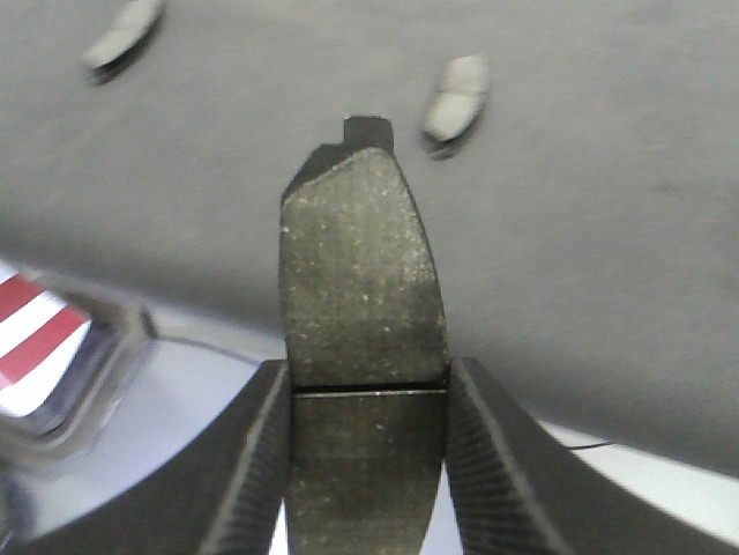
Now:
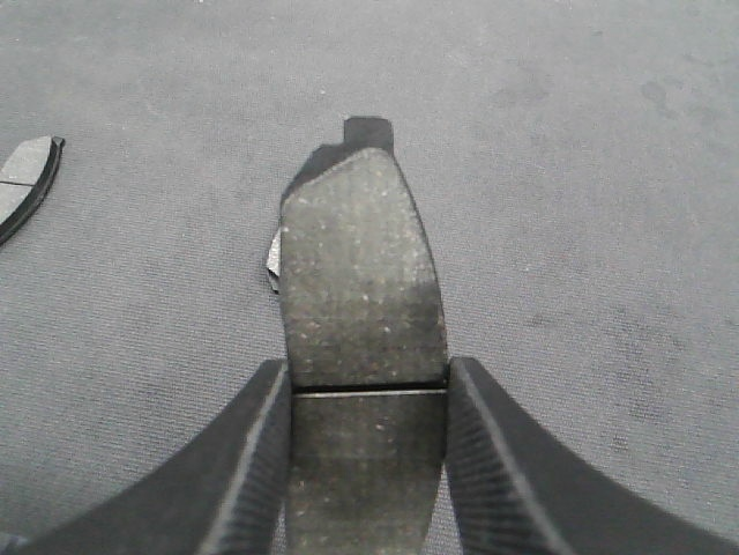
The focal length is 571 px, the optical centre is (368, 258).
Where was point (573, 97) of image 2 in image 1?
[697, 22]
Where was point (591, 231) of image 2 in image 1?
[710, 128]
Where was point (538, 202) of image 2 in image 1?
[662, 102]
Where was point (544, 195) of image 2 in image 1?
[668, 97]
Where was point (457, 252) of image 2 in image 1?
[587, 134]
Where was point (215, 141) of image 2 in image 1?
[373, 35]
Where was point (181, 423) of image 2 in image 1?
hidden
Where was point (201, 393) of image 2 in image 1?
hidden
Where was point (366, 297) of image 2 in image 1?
moved
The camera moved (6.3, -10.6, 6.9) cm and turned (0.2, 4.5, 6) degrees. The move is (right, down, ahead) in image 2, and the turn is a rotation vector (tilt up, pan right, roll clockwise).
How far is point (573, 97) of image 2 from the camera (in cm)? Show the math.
Match in image 1: (697, 22)
Lens distortion: small
Without the rotation = (697, 22) rotated by (-0.2, -4.5, -6) degrees = (615, 4)
Parallax in y = 4 - 97 = -93 px
Pixels from centre = 4 - 258 = -254 px
Depth = (focal length * move down - pixels from centre * move ahead) / parallax = (571 * (-10.6) - (-254) * 6.9) / (-93) = (-6052.6 - (-1752.6)) / (-93) = -4300 / (-93) = 46.2 cm
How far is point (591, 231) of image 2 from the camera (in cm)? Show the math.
Match in image 1: (710, 128)
Lens distortion: small
Without the rotation = (710, 128) rotated by (-0.2, -4.5, -6) degrees = (637, 104)
Parallax in y = 104 - 231 = -127 px
Pixels from centre = 104 - 258 = -154 px
Depth = (focal length * move down - pixels from centre * move ahead) / parallax = (571 * (-10.6) - (-154) * 6.9) / (-127) = (-6052.6 - (-1062.6)) / (-127) = -4990 / (-127) = 39.3 cm
